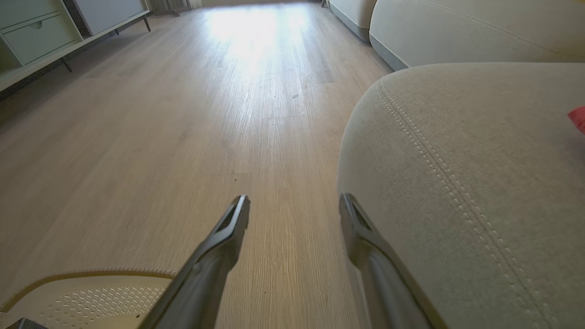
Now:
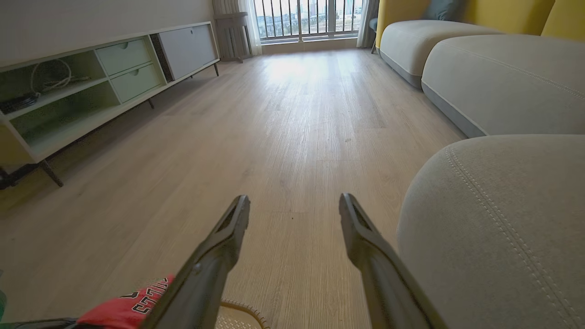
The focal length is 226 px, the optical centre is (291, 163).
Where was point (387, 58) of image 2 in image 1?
[337, 11]
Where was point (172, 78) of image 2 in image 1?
[89, 33]
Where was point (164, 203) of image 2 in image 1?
[86, 176]
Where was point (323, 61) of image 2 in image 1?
[271, 14]
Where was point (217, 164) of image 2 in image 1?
[149, 129]
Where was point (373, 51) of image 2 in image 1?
[323, 4]
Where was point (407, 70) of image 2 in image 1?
[356, 22]
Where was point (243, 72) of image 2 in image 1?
[179, 26]
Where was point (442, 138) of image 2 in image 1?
hidden
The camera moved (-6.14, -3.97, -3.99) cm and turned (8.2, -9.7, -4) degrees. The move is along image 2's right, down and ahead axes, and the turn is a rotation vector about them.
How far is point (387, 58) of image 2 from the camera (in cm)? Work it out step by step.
Same point in image 1: (337, 11)
Lens distortion: small
With the camera's turn undone = (337, 11) rotated by (-8.2, 9.7, 4) degrees = (382, 52)
Parallax in y = 52 - 58 = -6 px, too small to triangulate
Depth ≈ 204.2 cm
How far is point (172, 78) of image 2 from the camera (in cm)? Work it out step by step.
Same point in image 1: (89, 33)
Lens distortion: too large to triangulate
Depth ≈ 166.8 cm
